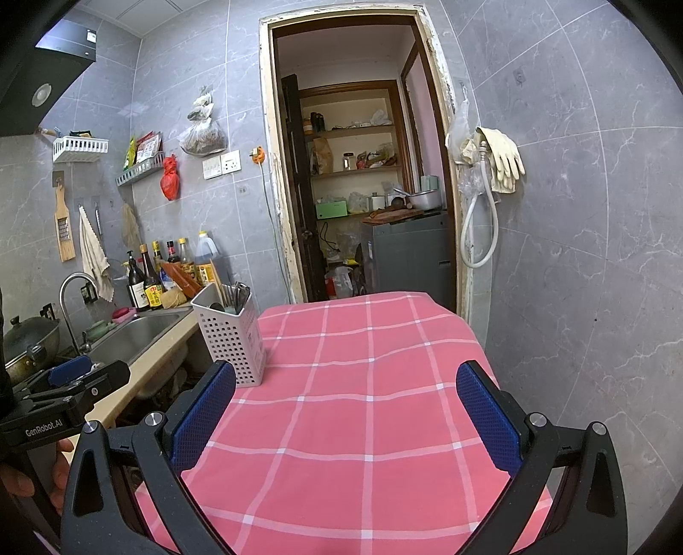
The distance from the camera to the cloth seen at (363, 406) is 13 inches.
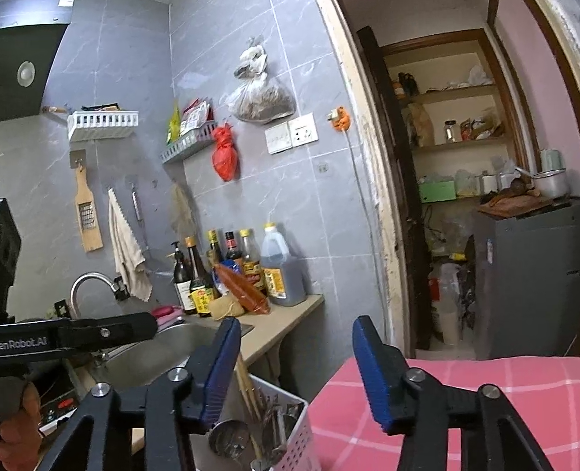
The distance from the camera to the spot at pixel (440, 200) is 62 inches.
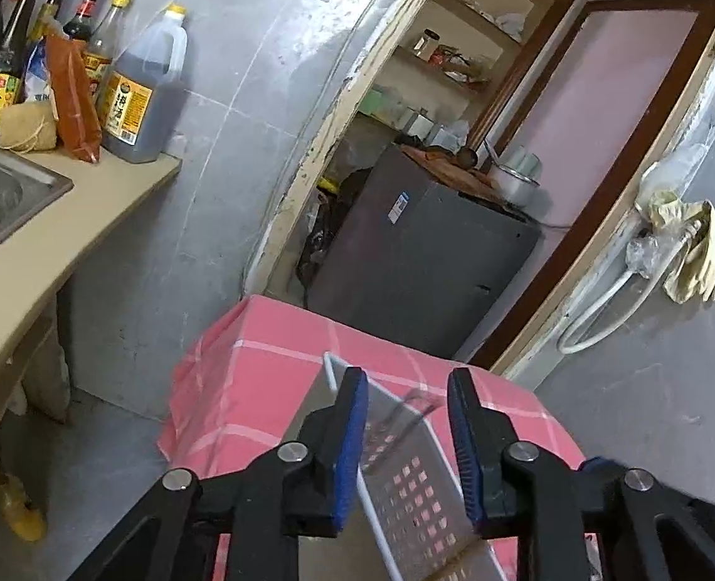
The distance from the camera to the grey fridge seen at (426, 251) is 47 inches.
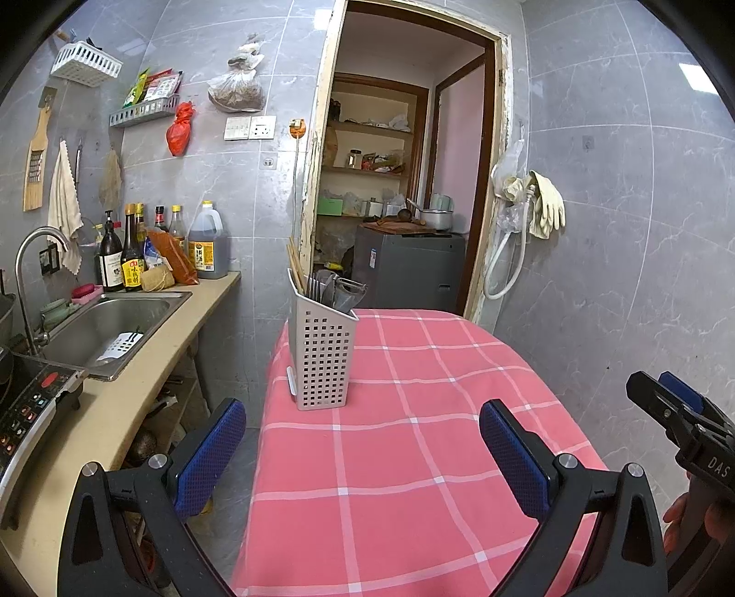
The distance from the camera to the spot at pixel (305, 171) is 32 inches.
